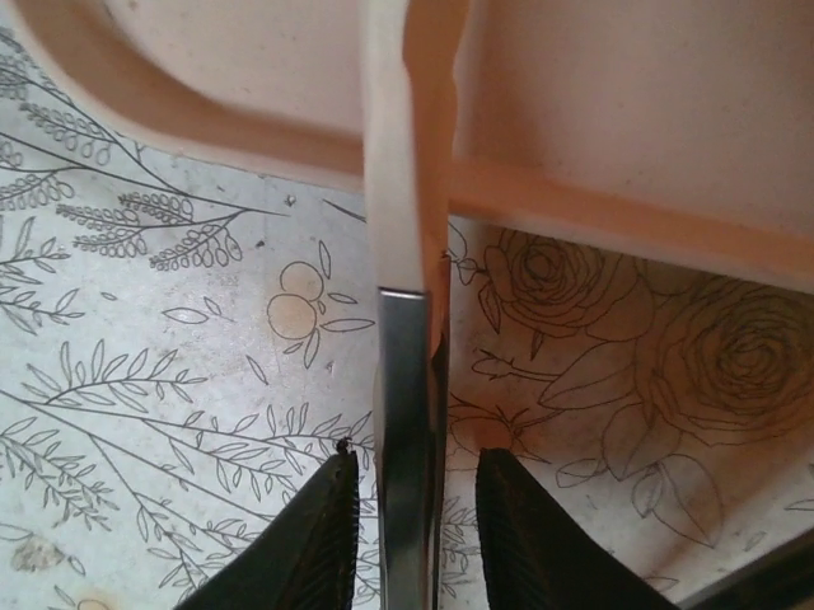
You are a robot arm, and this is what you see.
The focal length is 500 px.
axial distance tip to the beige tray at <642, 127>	1.6 cm
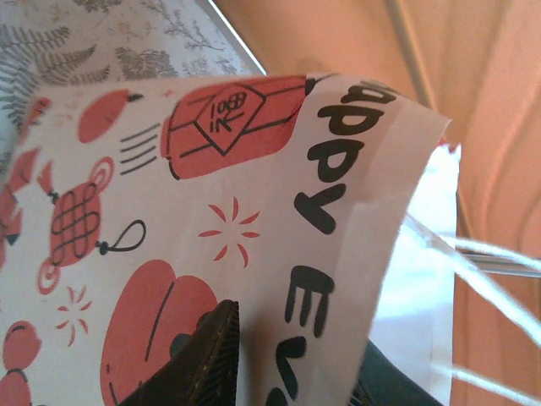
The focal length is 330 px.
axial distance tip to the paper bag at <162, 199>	5.3 cm
